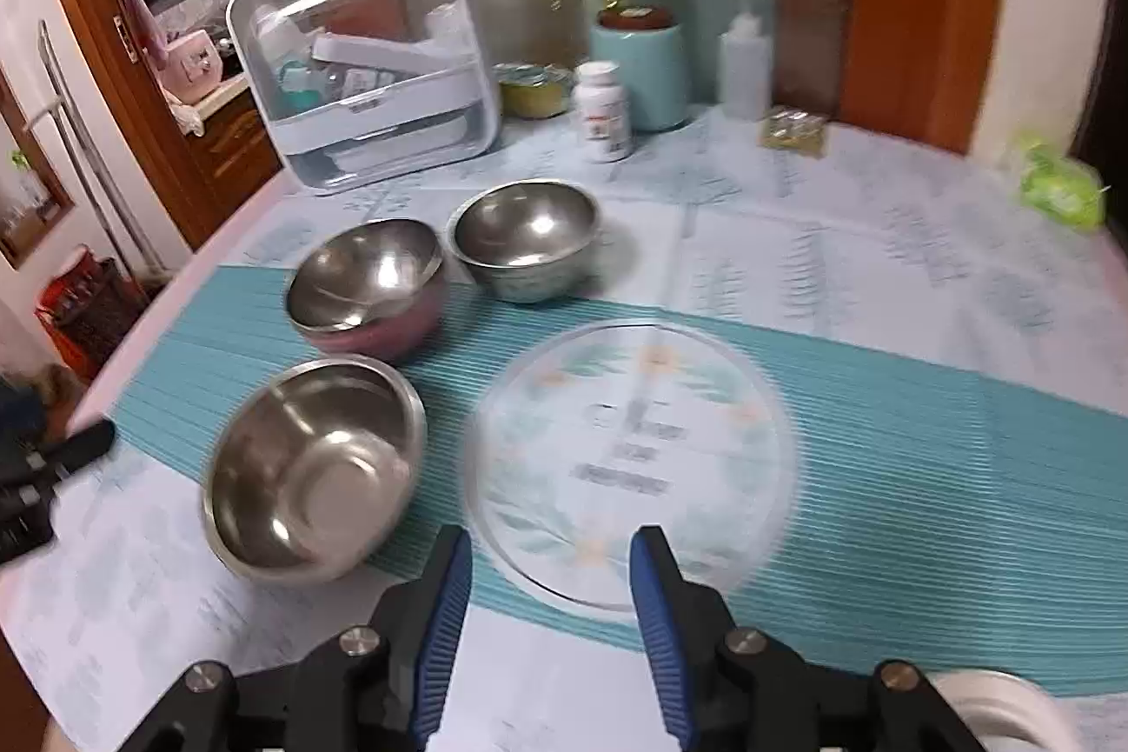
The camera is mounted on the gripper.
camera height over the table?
0.271 m.
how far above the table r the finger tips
0.146 m.
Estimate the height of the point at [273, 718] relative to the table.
0.197 m.
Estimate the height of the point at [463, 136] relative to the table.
0.027 m.
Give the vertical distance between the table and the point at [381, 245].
0.054 m.
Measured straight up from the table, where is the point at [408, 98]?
0.098 m.
